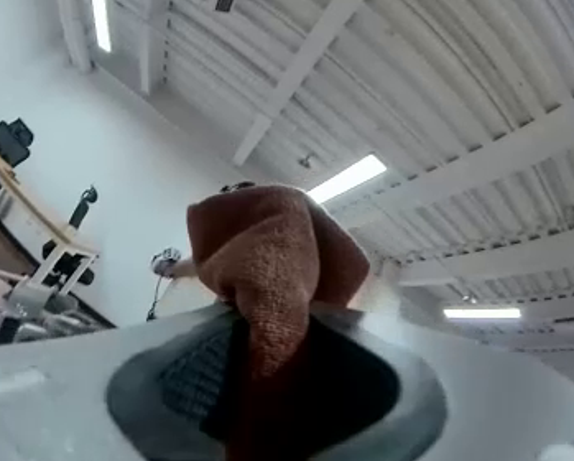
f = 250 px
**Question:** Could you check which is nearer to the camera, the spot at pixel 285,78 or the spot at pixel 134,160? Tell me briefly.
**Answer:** Looks like the spot at pixel 285,78.

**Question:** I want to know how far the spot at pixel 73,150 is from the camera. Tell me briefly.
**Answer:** Roughly 2.7 meters from the viewpoint.

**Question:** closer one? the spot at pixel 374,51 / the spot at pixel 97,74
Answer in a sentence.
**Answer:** That's the spot at pixel 374,51.

